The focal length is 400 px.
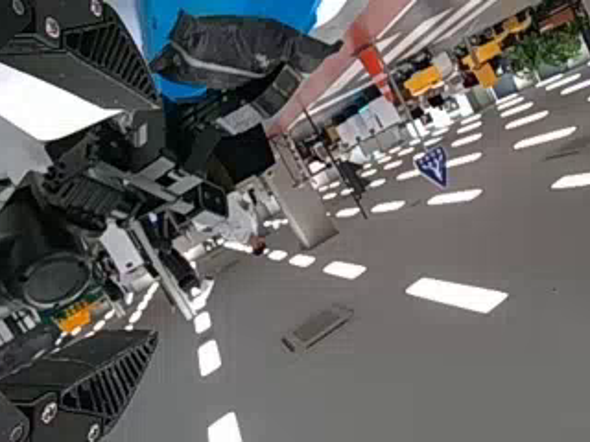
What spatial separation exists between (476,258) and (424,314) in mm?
922

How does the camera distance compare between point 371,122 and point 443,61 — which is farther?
point 371,122

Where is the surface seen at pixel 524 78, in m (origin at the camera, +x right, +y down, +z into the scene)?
(5.795, -3.613, 9.860)

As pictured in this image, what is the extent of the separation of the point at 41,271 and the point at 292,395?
11.185 ft

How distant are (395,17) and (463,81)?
19.029ft

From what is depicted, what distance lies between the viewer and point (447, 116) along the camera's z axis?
10.162 m

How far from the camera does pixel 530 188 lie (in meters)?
4.927

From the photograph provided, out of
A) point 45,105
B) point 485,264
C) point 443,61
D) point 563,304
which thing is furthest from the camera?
point 443,61

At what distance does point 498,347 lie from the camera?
2758mm

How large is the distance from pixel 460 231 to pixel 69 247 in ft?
16.094

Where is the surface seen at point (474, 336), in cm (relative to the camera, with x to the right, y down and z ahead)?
(136.5, 87.6, 299.0)

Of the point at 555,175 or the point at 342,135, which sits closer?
the point at 555,175

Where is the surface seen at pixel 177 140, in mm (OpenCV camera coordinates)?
(-112, -77, 383)

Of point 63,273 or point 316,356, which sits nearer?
point 63,273

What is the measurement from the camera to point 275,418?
3.274 m

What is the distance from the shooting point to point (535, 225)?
4.031m

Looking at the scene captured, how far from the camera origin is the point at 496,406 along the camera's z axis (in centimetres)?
233.8

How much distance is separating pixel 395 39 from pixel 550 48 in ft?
20.382

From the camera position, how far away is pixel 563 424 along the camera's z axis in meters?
2.047

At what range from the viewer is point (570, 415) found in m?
2.067

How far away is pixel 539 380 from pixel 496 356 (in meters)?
0.349

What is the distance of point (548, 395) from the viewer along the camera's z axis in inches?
87.96

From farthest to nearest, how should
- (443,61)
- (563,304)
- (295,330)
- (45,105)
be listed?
(443,61) > (295,330) > (563,304) > (45,105)
